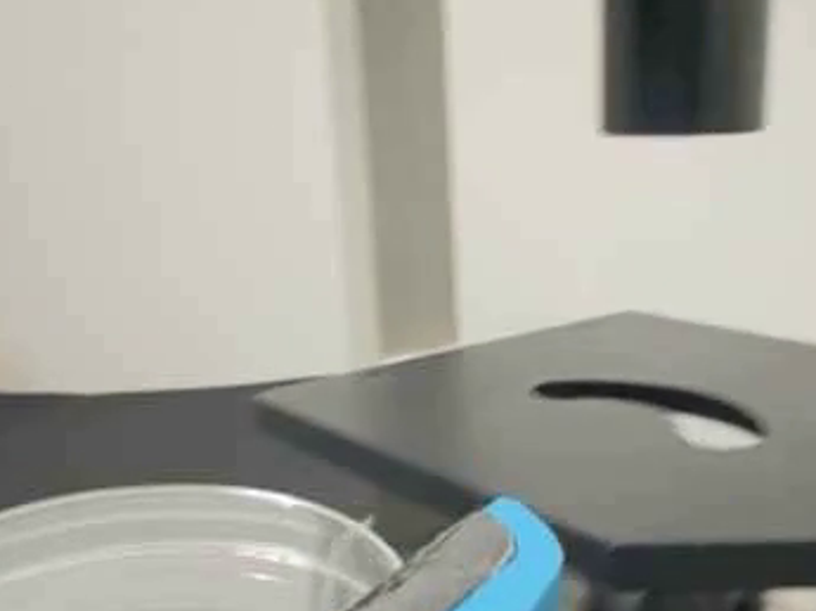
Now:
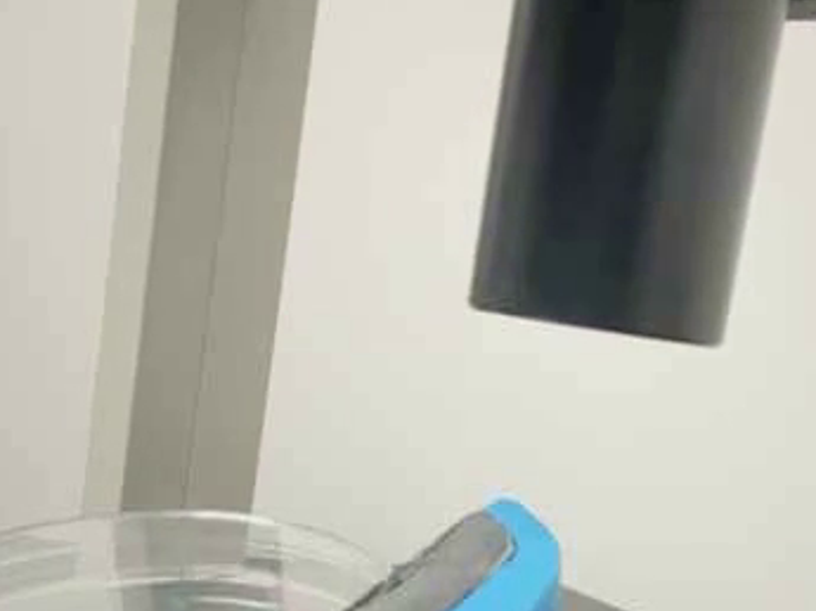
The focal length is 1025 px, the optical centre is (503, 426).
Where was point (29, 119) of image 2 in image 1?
[226, 167]
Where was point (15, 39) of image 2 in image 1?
[206, 103]
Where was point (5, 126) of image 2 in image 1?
[208, 176]
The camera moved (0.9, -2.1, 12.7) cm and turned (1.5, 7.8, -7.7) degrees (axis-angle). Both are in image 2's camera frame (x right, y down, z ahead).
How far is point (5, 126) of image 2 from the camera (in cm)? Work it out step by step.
Same point in image 1: (208, 176)
Lens distortion: too large to triangulate
Estimated depth ≈ 78.9 cm
